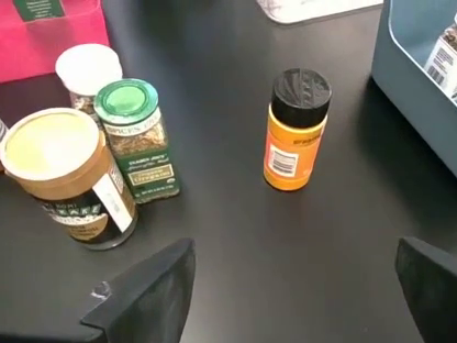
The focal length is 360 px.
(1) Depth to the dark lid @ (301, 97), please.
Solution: around 26.1 centimeters
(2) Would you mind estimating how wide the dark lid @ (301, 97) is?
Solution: around 4.2 centimeters
